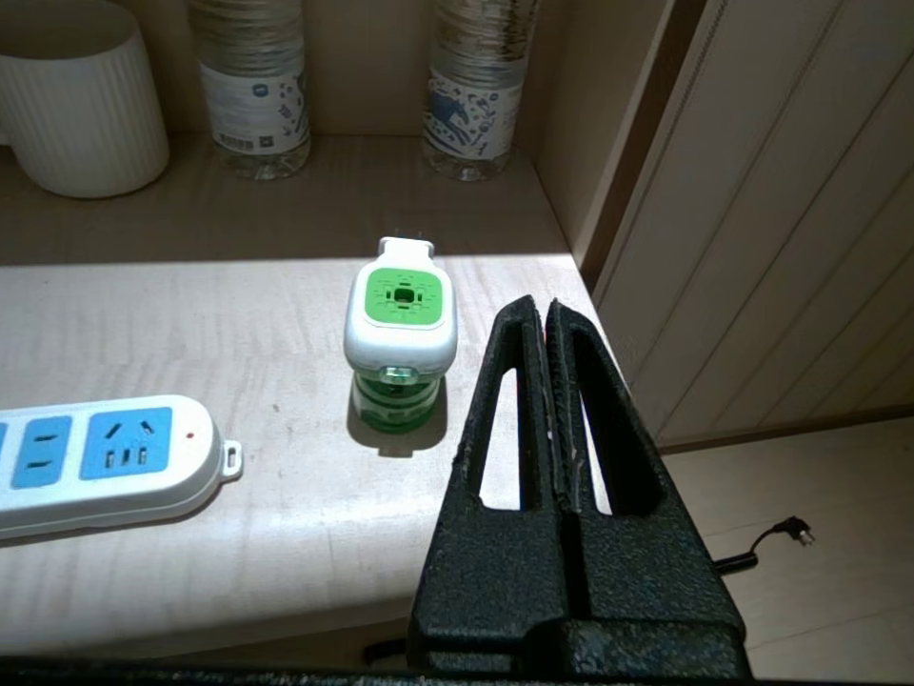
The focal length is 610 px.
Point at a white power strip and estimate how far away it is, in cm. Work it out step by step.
Location: (48, 468)
Edges: (48, 406), (62, 531)
Size in pixels = √((62 - 48)² + (531 - 406)²) = 126 px
True size ≈ 5.7 cm
Distance from the camera = focal length · true size / size in pixels = 610 · 5.7 / 126 = 27.6 cm
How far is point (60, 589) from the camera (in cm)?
26.7
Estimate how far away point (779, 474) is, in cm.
128.2
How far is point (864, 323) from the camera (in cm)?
106.5
